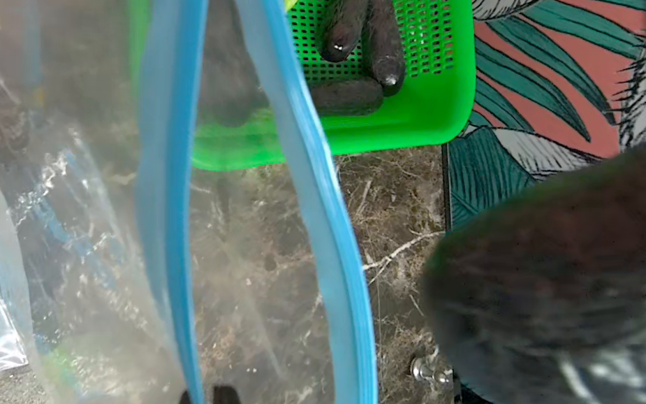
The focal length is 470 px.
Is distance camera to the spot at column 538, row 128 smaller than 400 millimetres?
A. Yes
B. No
B.
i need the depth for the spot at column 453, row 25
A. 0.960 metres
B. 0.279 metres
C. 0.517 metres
C.
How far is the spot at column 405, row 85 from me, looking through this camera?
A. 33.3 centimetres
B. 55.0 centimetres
B.
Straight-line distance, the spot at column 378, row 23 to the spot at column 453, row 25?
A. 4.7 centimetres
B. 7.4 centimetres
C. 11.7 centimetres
B.
